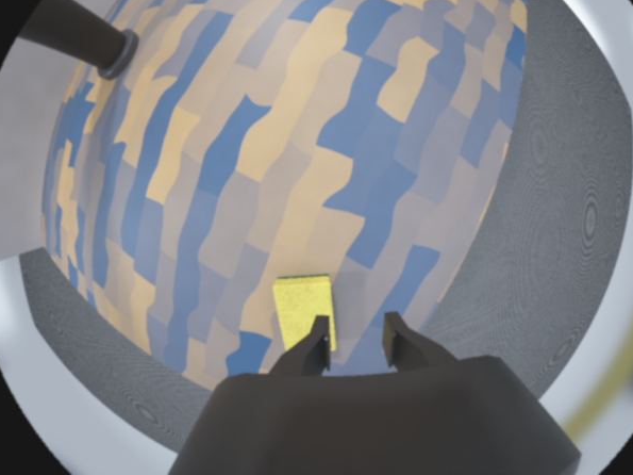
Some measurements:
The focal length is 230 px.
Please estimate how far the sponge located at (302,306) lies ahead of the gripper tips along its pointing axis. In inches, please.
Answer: 3.7
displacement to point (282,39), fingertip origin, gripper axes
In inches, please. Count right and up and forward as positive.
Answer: [-2.9, 10.2, 4.5]
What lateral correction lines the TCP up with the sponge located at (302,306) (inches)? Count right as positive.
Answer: -1.8
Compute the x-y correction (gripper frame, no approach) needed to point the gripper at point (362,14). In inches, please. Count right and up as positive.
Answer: [0.8, 12.1]
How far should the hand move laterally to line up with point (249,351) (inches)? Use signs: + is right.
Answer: -5.1
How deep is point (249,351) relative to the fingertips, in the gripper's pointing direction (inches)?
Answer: 4.5
